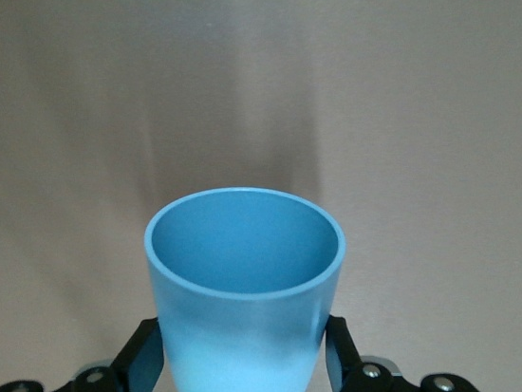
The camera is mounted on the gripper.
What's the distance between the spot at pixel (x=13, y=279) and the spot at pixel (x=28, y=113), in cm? ~9.8cm
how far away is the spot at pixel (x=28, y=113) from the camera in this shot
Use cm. ~20.1cm
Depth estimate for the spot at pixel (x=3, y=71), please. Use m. ~0.197m
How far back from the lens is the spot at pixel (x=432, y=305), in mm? ~218mm
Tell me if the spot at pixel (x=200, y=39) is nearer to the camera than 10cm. No
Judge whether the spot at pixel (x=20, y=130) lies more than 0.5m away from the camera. No
